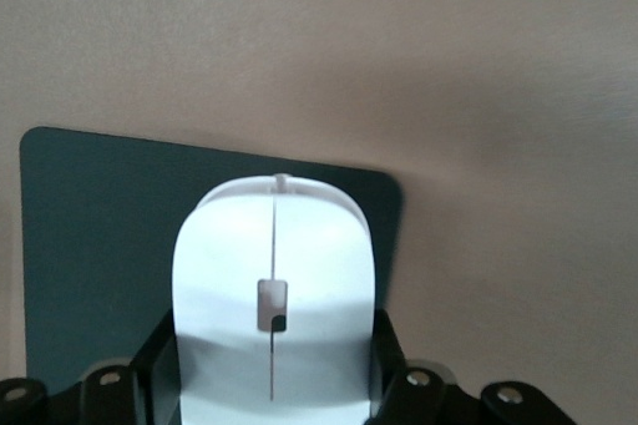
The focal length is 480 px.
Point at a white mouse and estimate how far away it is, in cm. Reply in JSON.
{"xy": [273, 267], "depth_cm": 13.0}
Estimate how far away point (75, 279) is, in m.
0.215
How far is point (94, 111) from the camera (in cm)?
19.8
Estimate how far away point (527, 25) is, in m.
0.174
